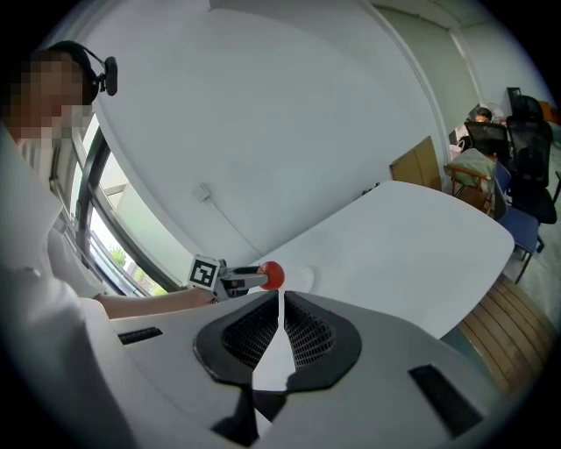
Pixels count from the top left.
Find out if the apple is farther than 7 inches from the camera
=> Yep
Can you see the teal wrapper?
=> Nope
